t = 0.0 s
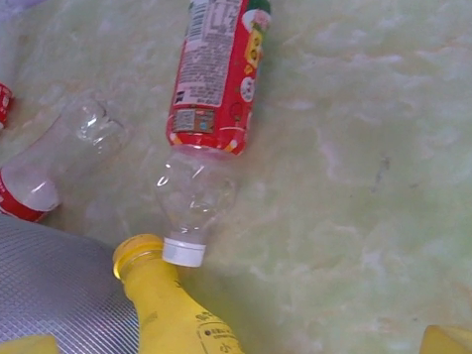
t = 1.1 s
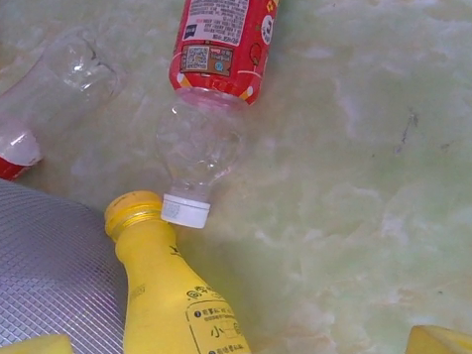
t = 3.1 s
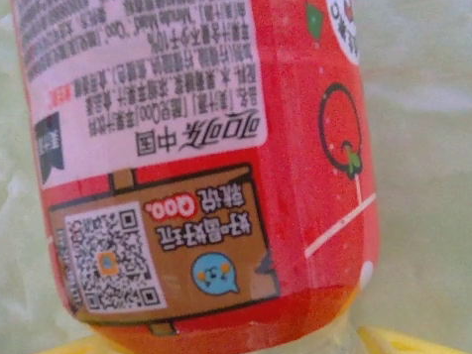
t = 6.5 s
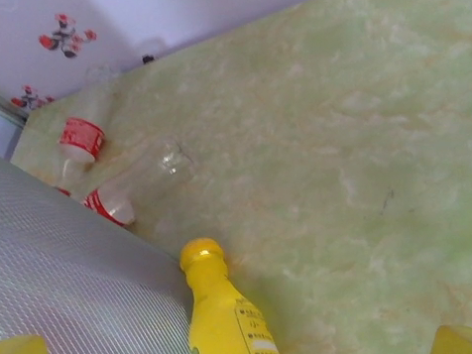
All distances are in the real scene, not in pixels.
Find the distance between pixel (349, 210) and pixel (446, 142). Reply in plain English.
Somewhere around 0.100 m.
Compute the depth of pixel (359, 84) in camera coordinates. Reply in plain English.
0.411 m, roughly.
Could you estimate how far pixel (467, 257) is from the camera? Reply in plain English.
I'd say 0.285 m.
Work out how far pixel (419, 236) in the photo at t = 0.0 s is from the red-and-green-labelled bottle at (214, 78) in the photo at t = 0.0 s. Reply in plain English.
0.169 m or so.
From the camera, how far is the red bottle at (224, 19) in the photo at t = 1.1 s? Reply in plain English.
I'd estimate 0.236 m.
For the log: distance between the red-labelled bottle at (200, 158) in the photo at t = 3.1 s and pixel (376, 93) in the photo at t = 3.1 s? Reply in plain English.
My estimate is 0.068 m.
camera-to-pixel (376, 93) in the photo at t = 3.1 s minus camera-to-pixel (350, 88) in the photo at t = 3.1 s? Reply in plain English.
Around 0.035 m deeper.
